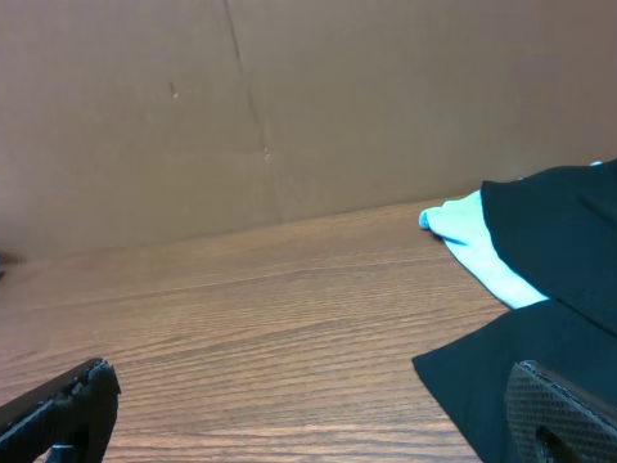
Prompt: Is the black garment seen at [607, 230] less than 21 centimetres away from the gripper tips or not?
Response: nope

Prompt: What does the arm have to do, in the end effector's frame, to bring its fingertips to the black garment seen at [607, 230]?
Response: right 27.8 centimetres; down 9.2 centimetres; forward 28.5 centimetres

